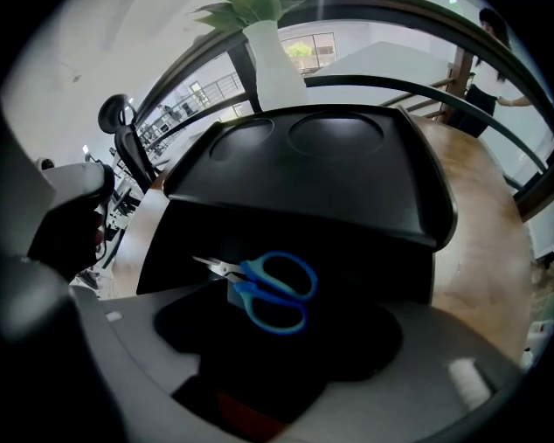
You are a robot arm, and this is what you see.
**Question:** what is distance of the container at 348,186 to the camera
Use meters. Answer in a sentence.
**Answer:** The distance from the camera to the container at 348,186 is 0.077m.

**Question:** Estimate depth: point 264,123. Use meters. Tell me briefly.
**Answer:** Point 264,123 is at a depth of 0.136m.

**Question:** is the camera less than 0.83m away from point 186,148
**Answer:** Yes.

**Question:** the depth at point 237,163? Use meters. Answer in a sentence.
**Answer:** The distance from the camera to point 237,163 comes out to 0.117m.

**Question:** Give me the depth of point 360,113. Use meters. Tell me briefly.
**Answer:** In this image, the depth of point 360,113 is roughly 0.101m.

**Question:** distance from camera to point 214,187? Use meters. Tell me briefly.
**Answer:** From the lens, point 214,187 is about 0.112m away.

